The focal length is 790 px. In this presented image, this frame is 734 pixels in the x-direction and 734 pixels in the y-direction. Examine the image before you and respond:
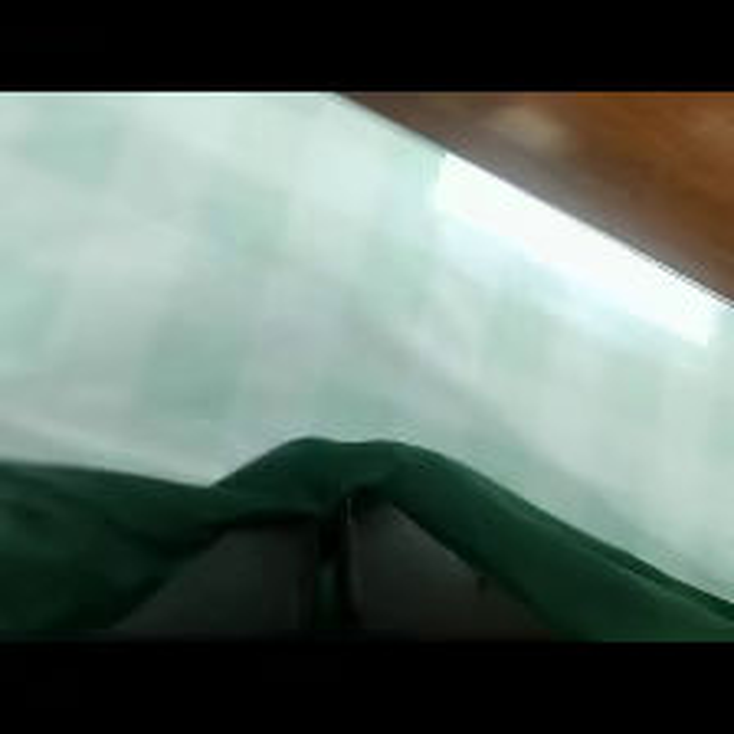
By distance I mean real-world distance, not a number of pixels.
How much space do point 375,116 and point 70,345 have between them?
7.07 inches

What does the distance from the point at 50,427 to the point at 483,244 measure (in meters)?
0.22

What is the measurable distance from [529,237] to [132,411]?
8.57 inches

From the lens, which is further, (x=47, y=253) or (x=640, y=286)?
(x=640, y=286)

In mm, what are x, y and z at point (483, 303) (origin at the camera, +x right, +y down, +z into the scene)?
(69, -38, 386)

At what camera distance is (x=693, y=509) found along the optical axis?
1.404 ft

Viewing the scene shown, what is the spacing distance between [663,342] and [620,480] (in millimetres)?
82

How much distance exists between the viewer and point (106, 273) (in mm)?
314

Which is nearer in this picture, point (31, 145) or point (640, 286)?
point (31, 145)

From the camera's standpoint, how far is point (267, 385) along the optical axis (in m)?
0.34

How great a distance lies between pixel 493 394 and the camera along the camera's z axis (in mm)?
383

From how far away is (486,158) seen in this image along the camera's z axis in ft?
1.31

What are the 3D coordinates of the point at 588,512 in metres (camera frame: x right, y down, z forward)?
(0.125, 0.068, 0.399)

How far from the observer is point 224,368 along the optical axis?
13.00 inches

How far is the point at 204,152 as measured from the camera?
0.34 m

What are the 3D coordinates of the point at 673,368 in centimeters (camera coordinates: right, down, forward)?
(18.2, -0.6, 43.3)

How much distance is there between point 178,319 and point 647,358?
254 mm

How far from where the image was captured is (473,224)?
1.278 feet

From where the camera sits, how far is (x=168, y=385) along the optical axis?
1.047 feet

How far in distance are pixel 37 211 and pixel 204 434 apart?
0.11 meters
